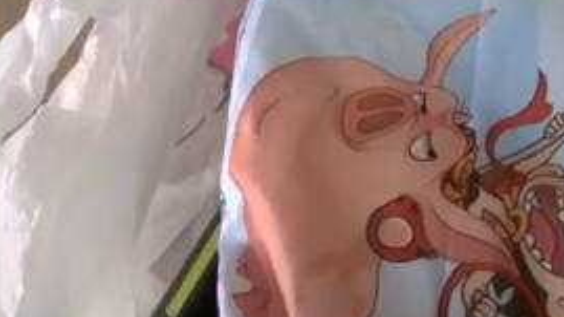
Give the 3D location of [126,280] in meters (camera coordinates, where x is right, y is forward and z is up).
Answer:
(-0.043, 0.205, -0.035)

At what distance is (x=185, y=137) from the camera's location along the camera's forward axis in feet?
0.760

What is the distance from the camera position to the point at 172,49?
0.242 m

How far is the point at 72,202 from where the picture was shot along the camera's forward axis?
21.3 cm

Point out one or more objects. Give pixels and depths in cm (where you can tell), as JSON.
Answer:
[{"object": "pack", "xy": [479, 196]}, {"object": "bag", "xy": [61, 196], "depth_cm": 21.3}]

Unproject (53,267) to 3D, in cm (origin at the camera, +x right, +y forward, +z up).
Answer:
(-6.2, 20.5, -3.1)

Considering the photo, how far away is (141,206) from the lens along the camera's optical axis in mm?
216

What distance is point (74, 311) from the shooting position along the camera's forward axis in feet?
0.659

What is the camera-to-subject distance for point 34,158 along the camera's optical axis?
0.218 metres

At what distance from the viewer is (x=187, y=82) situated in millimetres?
239

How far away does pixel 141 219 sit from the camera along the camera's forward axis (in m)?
0.215
